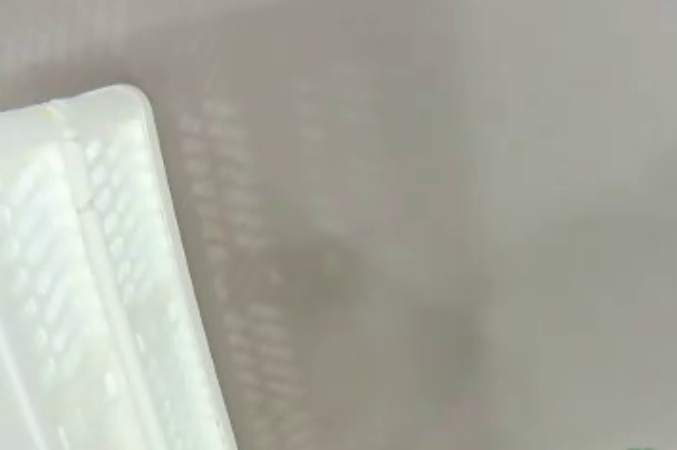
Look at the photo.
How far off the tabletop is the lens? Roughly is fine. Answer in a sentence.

The camera is at 330mm.

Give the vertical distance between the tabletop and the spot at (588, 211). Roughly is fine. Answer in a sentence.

It's 0mm up.

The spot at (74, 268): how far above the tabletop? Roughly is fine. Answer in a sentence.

Its height is 104mm.

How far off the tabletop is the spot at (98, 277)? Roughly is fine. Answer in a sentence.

It's 93mm up.

